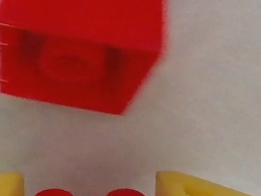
Pixel <68, 118> appears at a camera distance of 0.103 meters.
The distance of pixel <46, 148> from pixel <74, 93> is about 0.021 meters.
Pixel <46, 148> sits 0.105 meters from the camera.
Pixel <242, 90> sits 0.109 meters from the camera.
The z-distance from the camera to pixel <121, 170> is 0.110 meters.
